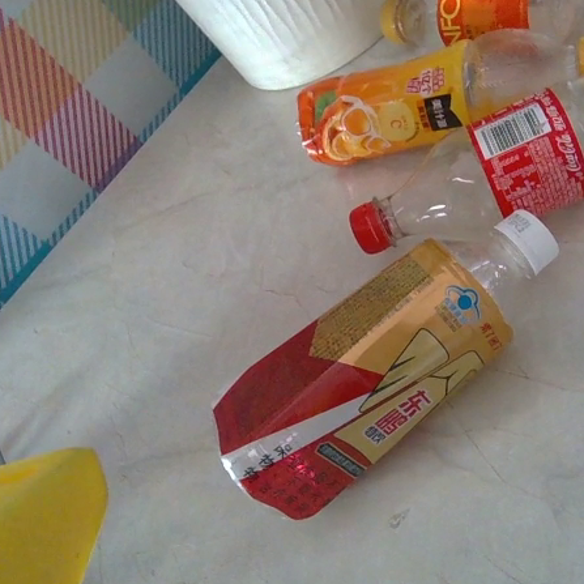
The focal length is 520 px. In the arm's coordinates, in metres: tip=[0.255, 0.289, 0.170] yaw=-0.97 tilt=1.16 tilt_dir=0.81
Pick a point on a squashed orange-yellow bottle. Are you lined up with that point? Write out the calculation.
Squashed orange-yellow bottle: at (387, 110)
Where the gripper would land if lowered vertically: (531, 579)
Error right in the image: about -0.025 m
Error up in the image: about 0.259 m
Image right, in the arm's axes = (cos(yaw), sin(yaw)) = (cos(-0.97), sin(-0.97)) = (0.565, -0.825)
Image up, in the arm's axes = (-sin(yaw), cos(yaw)) = (0.825, 0.565)
Move = error right * image right + error up * image up = -0.025 * (0.565, -0.825) + 0.259 * (0.825, 0.565) = (0.200, 0.167) m
New position = tip + move = (0.255, 0.289) + (0.200, 0.167) = (0.455, 0.456) m
Distance to move = sqrt(0.200^2 + 0.167^2) = 0.261 m
Lined up (within 0.02 m)? 0.261 >= 0.02, so no
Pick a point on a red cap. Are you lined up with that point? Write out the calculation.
Red cap: at (370, 227)
Where the gripper would land if lowered vertically: (531, 579)
Error right in the image: about -0.045 m
Error up in the image: about 0.174 m
Image right, in the arm's axes = (cos(yaw), sin(yaw)) = (cos(-0.97), sin(-0.97)) = (0.565, -0.825)
Image up, in the arm's axes = (-sin(yaw), cos(yaw)) = (0.825, 0.565)
Move = error right * image right + error up * image up = -0.045 * (0.565, -0.825) + 0.174 * (0.825, 0.565) = (0.118, 0.135) m
New position = tip + move = (0.255, 0.289) + (0.118, 0.135) = (0.373, 0.424) m
Distance to move = sqrt(0.118^2 + 0.135^2) = 0.179 m
Lined up (within 0.02 m)? 0.179 >= 0.02, so no
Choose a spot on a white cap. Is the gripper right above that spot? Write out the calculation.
White cap: at (520, 227)
Where the gripper would land if lowered vertically: (531, 579)
Error right in the image: about 0.034 m (measured parallel to the ground, though from here the point appears left of the landing spot)
Error up in the image: about 0.137 m
Image right, in the arm's axes = (cos(yaw), sin(yaw)) = (cos(-0.97), sin(-0.97)) = (0.565, -0.825)
Image up, in the arm's axes = (-sin(yaw), cos(yaw)) = (0.825, 0.565)
Move = error right * image right + error up * image up = 0.034 * (0.565, -0.825) + 0.137 * (0.825, 0.565) = (0.132, 0.049) m
New position = tip + move = (0.255, 0.289) + (0.132, 0.049) = (0.387, 0.338) m
Distance to move = sqrt(0.132^2 + 0.049^2) = 0.141 m
Lined up (within 0.02 m)? 0.141 >= 0.02, so no
